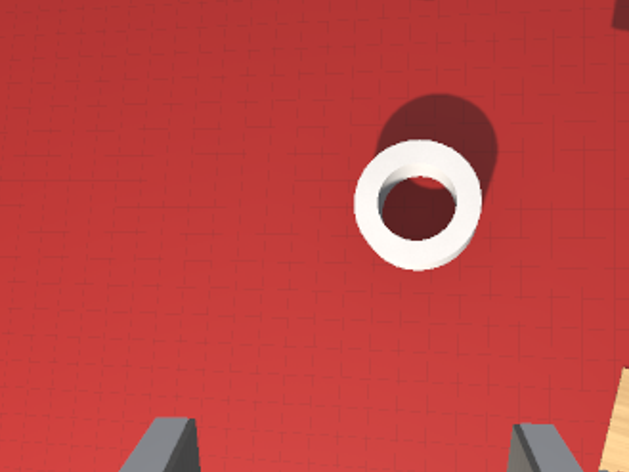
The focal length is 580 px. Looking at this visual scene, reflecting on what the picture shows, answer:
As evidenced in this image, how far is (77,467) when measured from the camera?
26.6 centimetres

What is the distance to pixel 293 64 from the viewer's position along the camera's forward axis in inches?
10.94

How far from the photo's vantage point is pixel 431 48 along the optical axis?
0.264 metres

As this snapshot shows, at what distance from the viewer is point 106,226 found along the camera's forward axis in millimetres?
284

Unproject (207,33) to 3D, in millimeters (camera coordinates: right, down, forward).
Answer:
(-50, -96, 290)

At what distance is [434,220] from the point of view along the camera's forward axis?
9.86 inches

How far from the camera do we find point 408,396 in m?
0.239

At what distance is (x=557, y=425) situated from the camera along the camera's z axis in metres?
0.224

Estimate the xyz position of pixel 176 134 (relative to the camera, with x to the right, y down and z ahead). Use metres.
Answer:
(-0.065, -0.047, 0.285)

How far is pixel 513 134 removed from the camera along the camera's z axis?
250 mm

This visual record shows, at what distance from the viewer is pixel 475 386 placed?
23.4 cm

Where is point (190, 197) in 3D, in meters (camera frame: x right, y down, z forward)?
(-0.058, -0.017, 0.277)
